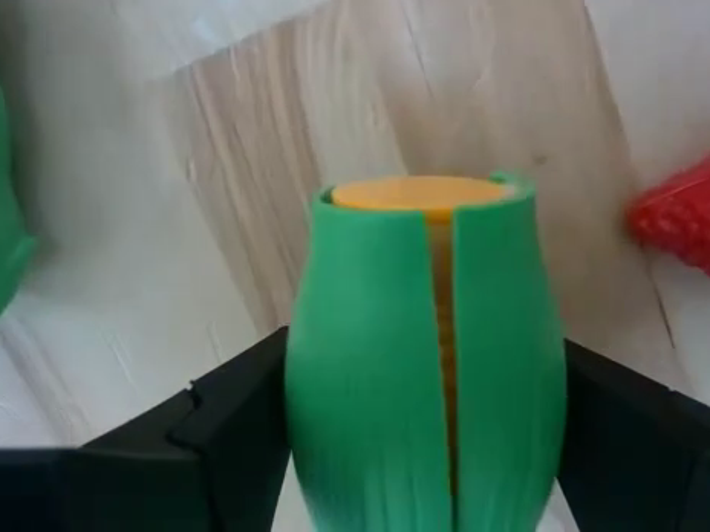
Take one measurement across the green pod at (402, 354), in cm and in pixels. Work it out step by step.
True size: about 4.3 cm
Endpoints: (288, 354), (562, 354)
Size in the image = 562 - 288 = 274 px
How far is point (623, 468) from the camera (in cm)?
7.1
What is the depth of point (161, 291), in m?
0.117
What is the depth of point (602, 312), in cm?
11.7
